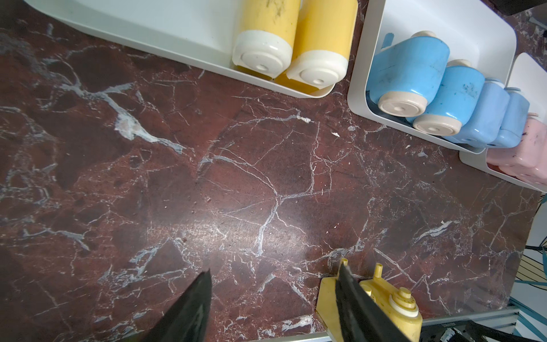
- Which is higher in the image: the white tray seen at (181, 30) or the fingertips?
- The white tray seen at (181, 30) is higher in the image.
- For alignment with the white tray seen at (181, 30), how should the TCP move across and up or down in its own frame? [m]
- You'd move 0.094 metres left and 0.119 metres up.
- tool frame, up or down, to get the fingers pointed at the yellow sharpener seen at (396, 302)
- Move the gripper down.
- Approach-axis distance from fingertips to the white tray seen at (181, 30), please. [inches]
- Around 6.8 inches to go.
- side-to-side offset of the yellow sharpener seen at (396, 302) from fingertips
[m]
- About 0.158 metres right, I think.
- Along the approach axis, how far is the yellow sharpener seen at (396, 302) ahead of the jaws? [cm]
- Still 8.5 centimetres.
